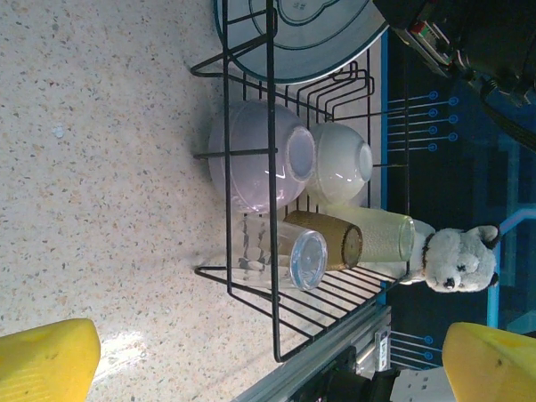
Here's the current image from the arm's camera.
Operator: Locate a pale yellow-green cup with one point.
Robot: <380, 236>
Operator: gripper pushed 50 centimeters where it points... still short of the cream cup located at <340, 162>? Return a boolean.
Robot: false
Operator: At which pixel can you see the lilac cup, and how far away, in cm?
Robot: <252, 159>, 29.3 centimeters
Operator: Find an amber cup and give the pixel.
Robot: <339, 242>
